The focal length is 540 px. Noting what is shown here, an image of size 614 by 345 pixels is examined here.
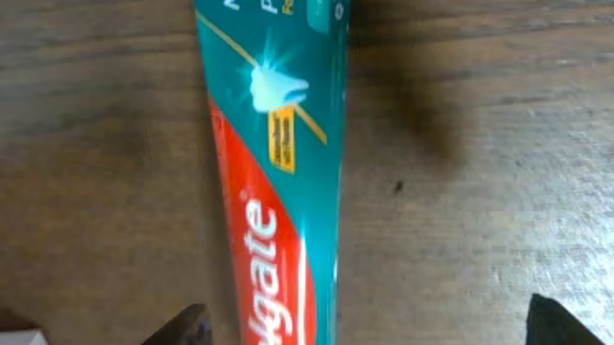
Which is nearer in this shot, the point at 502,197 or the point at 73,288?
the point at 502,197

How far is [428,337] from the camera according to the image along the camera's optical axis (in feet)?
0.438

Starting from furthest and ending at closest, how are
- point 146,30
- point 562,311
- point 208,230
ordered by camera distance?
1. point 208,230
2. point 146,30
3. point 562,311

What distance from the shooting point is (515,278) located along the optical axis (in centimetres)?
12.2

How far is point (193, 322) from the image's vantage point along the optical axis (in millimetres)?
88

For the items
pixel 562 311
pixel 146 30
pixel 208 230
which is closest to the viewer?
pixel 562 311

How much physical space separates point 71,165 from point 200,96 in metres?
0.035

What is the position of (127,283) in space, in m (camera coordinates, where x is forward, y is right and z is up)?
(0.137, -0.043, -0.027)

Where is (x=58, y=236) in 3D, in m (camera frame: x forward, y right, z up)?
(0.133, -0.058, -0.015)

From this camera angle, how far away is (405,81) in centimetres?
10.4

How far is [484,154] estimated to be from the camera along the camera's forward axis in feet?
0.356

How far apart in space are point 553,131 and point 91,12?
3.72 inches

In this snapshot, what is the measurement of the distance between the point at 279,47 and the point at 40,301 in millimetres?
100

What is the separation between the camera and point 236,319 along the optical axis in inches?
5.45

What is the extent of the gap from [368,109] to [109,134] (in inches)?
2.19

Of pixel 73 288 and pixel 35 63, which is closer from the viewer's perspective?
pixel 35 63

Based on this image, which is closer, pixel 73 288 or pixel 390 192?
pixel 390 192

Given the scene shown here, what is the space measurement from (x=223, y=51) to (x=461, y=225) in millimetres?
64

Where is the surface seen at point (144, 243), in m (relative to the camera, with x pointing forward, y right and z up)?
(0.131, -0.038, -0.016)

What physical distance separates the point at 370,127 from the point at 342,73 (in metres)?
0.020

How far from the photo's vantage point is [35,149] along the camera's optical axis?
0.401 ft

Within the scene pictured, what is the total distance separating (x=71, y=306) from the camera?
0.143 meters

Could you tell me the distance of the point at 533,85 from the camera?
10.0cm
